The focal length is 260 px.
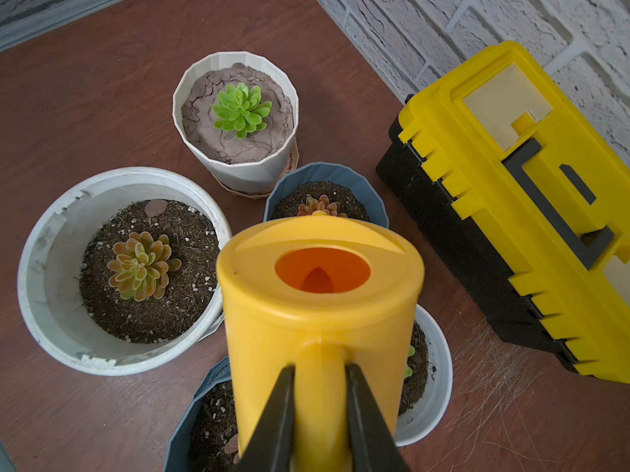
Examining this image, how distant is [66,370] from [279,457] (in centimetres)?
42.3

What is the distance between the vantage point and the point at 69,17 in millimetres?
433

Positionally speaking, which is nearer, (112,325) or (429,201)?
(112,325)

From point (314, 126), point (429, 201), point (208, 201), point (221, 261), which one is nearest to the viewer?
point (221, 261)

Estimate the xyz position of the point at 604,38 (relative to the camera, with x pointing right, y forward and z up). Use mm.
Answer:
(306, 270, 194)

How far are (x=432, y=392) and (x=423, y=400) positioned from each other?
0.043ft

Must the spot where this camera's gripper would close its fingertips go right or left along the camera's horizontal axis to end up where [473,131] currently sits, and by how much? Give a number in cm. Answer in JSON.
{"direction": "right", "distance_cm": 16.4}

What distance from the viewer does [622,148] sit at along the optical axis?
30.8 centimetres

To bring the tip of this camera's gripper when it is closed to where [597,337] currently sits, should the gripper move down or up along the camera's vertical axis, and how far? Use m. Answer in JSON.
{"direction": "down", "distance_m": 0.044}

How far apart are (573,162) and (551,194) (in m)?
0.04

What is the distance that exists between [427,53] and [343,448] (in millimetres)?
516

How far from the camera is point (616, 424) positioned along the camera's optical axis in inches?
16.02

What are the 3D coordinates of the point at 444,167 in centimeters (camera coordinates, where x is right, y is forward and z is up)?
(14.7, 29.5, 7.3)

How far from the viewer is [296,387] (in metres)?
0.07

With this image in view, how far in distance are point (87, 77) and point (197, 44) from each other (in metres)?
0.17

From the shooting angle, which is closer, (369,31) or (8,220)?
(8,220)

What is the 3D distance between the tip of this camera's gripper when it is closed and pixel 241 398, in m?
0.03

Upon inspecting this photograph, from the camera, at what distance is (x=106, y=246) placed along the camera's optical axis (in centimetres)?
27.9

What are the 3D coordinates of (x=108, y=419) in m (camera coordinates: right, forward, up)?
(-0.249, 0.329, -0.207)

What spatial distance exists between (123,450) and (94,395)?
0.07 meters

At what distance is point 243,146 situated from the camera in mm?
312

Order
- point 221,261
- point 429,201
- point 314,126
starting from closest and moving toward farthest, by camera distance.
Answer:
point 221,261
point 429,201
point 314,126

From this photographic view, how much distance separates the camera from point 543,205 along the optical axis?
0.27 meters

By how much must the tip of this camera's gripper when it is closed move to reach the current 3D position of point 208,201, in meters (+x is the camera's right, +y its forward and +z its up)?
(-0.104, 0.159, 0.080)

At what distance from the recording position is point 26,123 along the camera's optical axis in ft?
1.27

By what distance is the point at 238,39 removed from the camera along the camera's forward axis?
1.545ft

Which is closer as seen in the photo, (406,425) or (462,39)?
(406,425)
